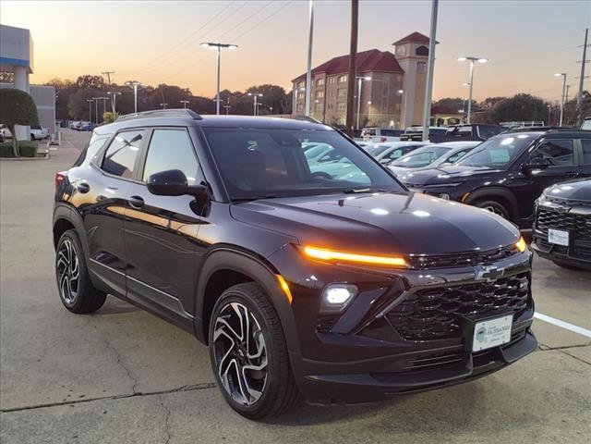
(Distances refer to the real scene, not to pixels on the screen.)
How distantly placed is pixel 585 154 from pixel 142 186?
7.54 metres

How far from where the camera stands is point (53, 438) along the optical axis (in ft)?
9.96

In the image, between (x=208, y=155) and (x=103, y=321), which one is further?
(x=103, y=321)

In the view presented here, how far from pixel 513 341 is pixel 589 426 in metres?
0.65

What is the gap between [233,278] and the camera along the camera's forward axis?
131 inches

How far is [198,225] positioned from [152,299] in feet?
2.74

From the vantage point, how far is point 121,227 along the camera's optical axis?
169 inches

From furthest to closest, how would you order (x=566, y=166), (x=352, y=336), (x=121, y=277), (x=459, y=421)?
(x=566, y=166) > (x=121, y=277) > (x=459, y=421) > (x=352, y=336)

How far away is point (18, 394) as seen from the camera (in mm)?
3576

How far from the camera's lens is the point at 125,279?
430 cm

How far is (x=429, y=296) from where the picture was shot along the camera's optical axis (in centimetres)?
270

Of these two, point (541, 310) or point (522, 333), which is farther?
point (541, 310)

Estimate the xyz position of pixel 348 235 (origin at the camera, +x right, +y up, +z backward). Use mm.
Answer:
(264, -67, -2785)

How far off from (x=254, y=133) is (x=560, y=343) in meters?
2.92

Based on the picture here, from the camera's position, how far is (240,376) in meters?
3.20

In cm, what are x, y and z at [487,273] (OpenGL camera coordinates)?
(97, -26, -282)

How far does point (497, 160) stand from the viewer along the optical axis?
9.02 metres

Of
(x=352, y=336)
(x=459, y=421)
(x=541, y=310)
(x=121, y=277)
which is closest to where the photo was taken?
(x=352, y=336)

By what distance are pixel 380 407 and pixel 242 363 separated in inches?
34.9

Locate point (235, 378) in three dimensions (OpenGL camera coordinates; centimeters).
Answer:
(-35, -92, -328)

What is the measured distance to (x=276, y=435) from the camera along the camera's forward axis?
9.95ft

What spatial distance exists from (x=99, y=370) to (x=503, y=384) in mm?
2761

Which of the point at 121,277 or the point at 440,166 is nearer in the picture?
the point at 121,277
